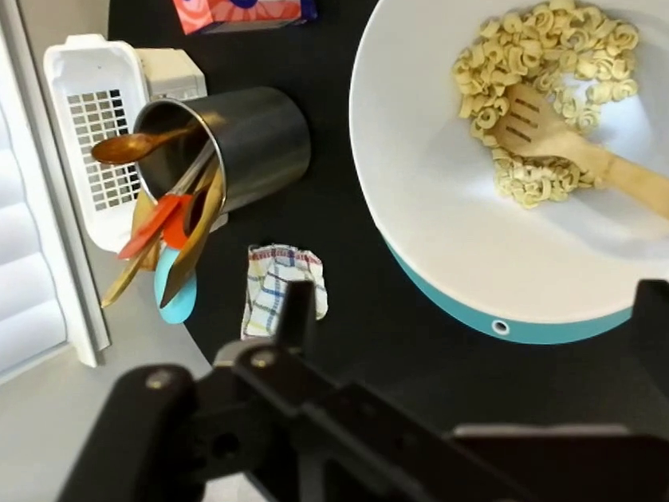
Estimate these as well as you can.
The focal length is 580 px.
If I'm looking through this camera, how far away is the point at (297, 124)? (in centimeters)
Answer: 71.5cm.
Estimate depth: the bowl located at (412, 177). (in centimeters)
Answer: 52.7cm.
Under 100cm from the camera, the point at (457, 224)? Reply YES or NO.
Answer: YES.
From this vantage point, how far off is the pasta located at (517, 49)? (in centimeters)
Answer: 50.6cm.
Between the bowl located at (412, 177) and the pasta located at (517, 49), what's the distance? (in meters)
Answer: 0.144m.
